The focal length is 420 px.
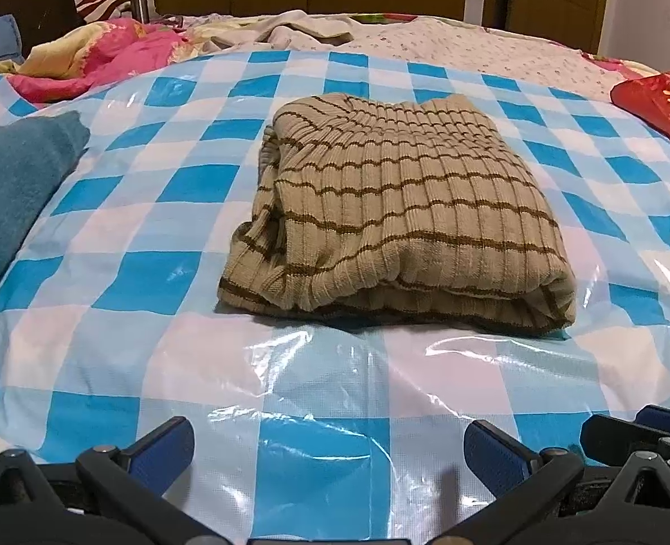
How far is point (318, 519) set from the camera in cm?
13.8

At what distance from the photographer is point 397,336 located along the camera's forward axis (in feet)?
0.65

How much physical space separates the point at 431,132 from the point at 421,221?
6.14 inches

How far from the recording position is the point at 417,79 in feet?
1.70

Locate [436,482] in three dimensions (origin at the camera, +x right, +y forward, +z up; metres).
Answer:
(0.040, 0.147, -0.081)

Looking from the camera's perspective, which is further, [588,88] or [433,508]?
[588,88]

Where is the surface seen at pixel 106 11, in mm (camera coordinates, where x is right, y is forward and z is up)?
(-810, 1143, 984)

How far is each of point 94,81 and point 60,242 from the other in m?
0.57

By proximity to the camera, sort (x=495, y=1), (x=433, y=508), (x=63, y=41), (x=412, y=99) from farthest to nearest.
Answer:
(x=495, y=1)
(x=63, y=41)
(x=412, y=99)
(x=433, y=508)

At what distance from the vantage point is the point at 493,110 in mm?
466

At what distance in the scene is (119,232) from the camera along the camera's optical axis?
271 millimetres

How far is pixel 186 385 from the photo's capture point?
0.571 ft

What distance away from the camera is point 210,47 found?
27.66 inches

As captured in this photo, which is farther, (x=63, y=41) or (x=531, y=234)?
(x=63, y=41)

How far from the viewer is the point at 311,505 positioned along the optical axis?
5.59 inches

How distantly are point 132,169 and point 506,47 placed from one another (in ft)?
2.91

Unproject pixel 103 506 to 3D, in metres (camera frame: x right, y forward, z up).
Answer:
(-0.050, 0.069, -0.048)

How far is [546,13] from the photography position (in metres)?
2.13

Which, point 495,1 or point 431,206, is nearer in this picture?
point 431,206

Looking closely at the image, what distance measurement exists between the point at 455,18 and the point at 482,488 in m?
2.39

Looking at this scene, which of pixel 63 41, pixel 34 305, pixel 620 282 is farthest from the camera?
pixel 63 41

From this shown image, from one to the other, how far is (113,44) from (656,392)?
0.96 meters

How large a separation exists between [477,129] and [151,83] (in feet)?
1.33
